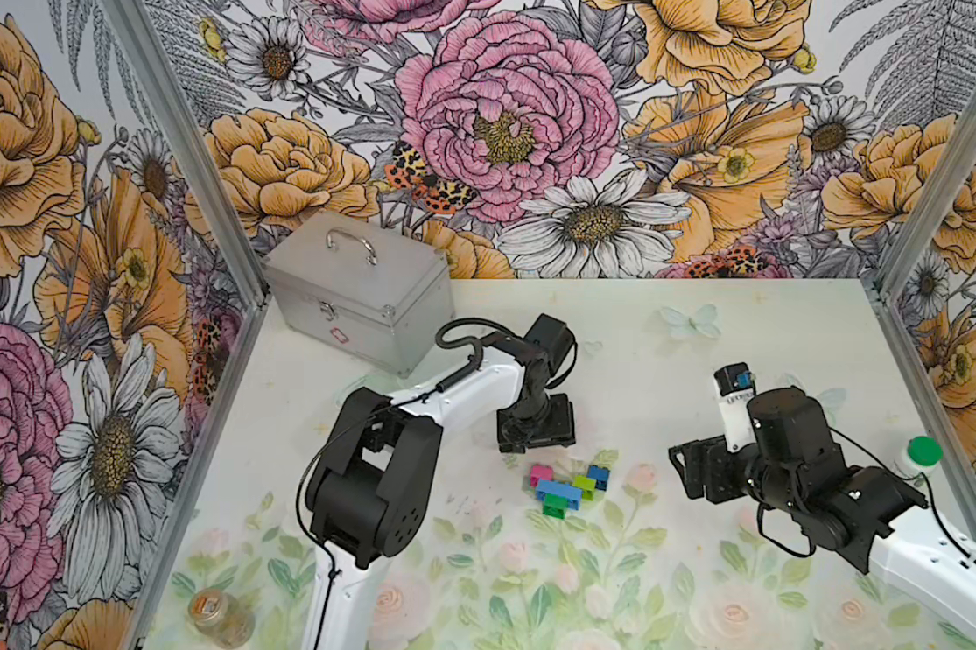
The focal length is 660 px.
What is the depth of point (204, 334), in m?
1.100
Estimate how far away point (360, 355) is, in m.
1.122
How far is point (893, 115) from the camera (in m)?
1.019
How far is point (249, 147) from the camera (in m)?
1.050
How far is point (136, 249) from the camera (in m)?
0.916
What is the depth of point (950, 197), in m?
1.094
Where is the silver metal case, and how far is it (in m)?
(371, 290), 1.024 m
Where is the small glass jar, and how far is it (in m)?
(216, 615), 0.771 m
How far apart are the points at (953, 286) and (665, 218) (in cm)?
48.4
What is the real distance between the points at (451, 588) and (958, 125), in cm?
102.0
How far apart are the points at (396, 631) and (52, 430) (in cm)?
46.6
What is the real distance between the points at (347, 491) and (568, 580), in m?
0.416
